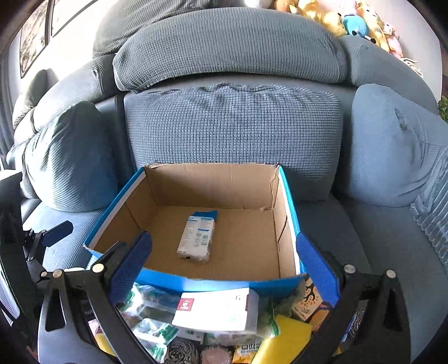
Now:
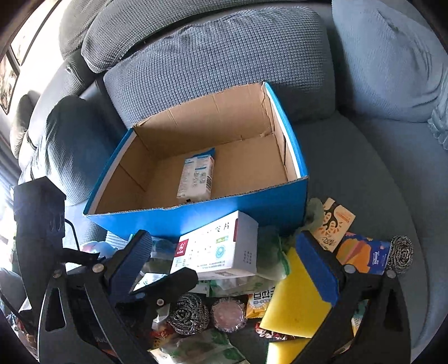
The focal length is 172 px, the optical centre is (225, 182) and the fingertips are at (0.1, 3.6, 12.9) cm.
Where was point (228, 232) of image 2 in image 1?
[239, 303]
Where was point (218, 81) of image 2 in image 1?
[239, 153]
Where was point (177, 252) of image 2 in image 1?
[180, 306]
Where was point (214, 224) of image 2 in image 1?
[224, 293]
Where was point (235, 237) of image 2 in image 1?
[246, 308]
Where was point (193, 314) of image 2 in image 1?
[187, 356]
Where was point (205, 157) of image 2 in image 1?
[208, 219]
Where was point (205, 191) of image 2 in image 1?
[206, 253]
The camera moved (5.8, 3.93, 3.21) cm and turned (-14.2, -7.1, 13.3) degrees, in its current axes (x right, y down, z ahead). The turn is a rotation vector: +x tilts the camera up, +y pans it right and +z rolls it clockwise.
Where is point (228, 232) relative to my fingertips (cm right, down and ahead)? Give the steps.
Match in image 1: (239, 303)
Lens distortion: too large to triangulate
Estimated depth ≈ 14.2 cm
Right of the camera ≈ 0.3 cm
Down from the camera ≈ 4.3 cm
Offset = (right, down, depth) − fingertips = (0.3, 4.3, 14.2) − (0.1, 3.6, 12.9) = (0.2, 0.7, 1.3) cm
Would closing now pinch that exact spot? maybe
